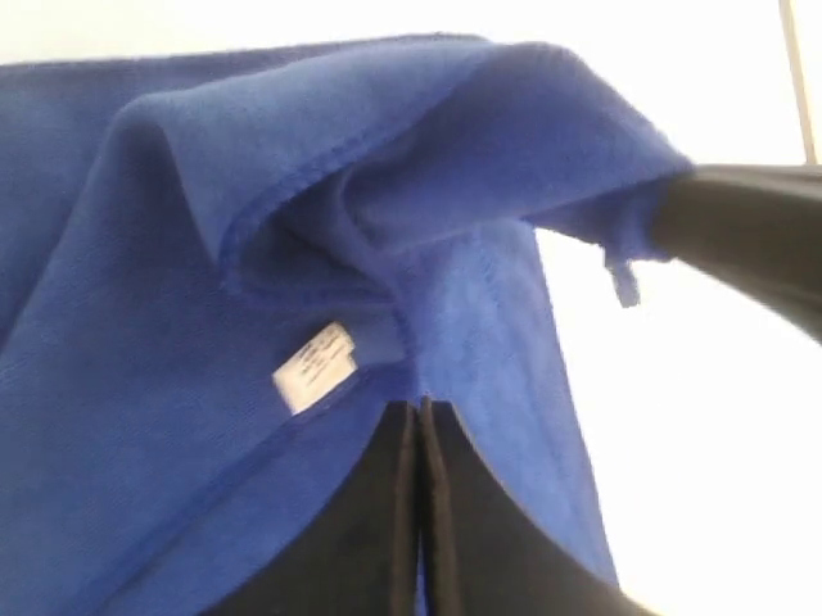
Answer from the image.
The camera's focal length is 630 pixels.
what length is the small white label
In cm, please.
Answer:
2.9
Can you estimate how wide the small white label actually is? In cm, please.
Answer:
1.8
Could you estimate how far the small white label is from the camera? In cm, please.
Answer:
21.5
